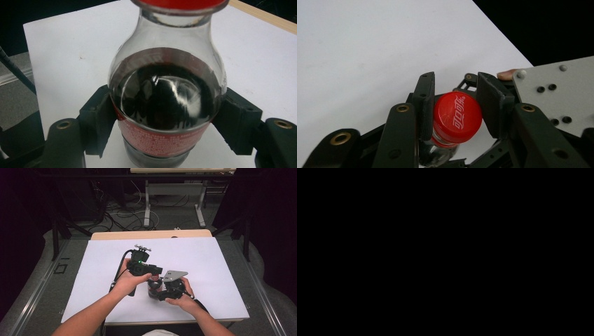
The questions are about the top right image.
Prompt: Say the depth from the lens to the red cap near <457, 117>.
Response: 8.8 centimetres

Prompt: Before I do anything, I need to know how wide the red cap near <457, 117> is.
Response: 2.9 centimetres

